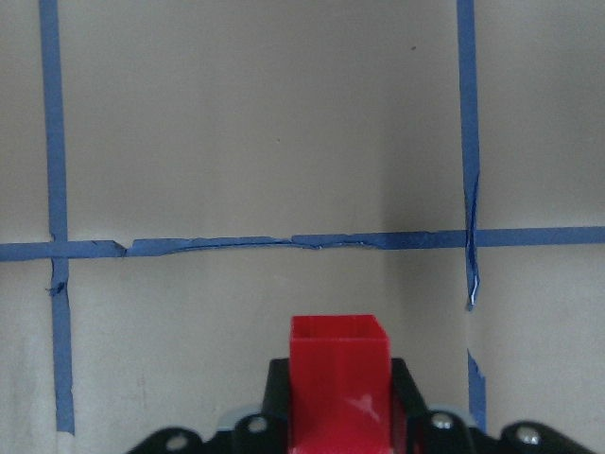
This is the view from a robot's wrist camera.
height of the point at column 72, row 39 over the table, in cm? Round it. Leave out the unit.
0
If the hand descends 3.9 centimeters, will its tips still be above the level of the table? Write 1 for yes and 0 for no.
1.
